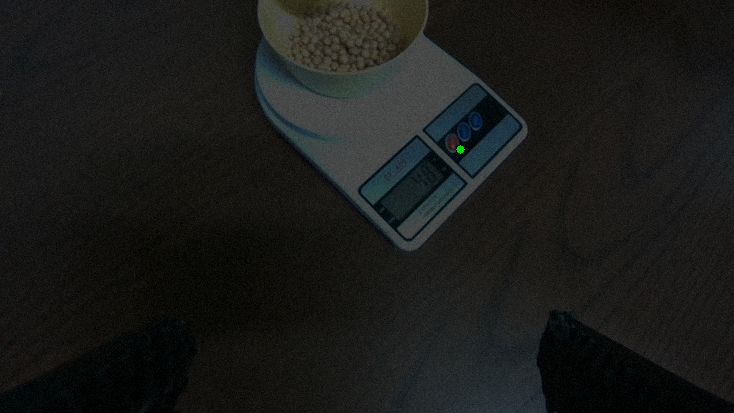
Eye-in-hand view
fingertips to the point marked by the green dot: 22.6 centimetres.
